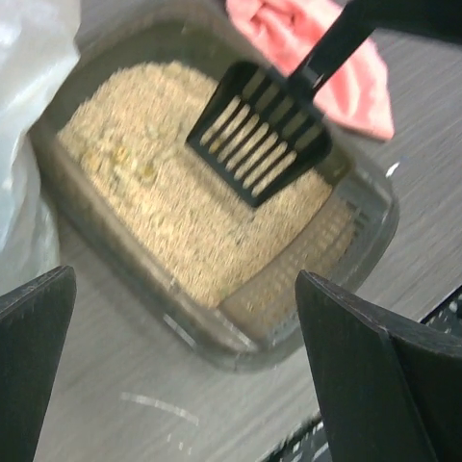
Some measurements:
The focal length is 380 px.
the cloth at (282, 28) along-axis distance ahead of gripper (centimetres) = 41.7
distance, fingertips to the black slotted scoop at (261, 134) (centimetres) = 20.6
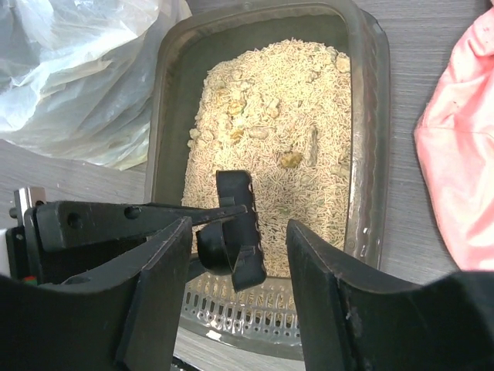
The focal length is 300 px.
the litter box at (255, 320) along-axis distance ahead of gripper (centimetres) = 0.6
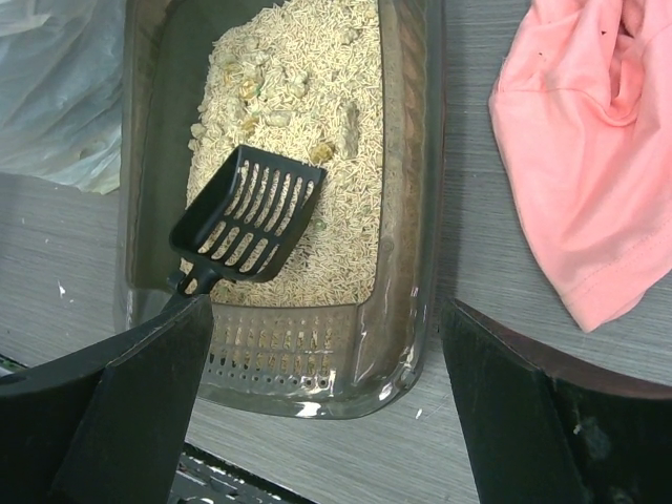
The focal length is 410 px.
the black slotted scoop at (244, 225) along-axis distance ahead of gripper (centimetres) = 16.7
